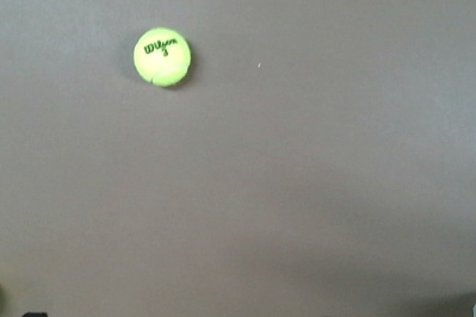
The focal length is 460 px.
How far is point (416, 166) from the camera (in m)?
0.618
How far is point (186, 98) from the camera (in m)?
0.608
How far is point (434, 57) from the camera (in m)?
0.597
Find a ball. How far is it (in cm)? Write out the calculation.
Location: (161, 50)
Opposite edges: (162, 28), (162, 86)
Size in the image = 86 - 28 = 58 px
Actual size ≈ 6.9 cm
Depth = focal length * actual size / size in the image = 460 * 6.9 / 58 = 54.7 cm
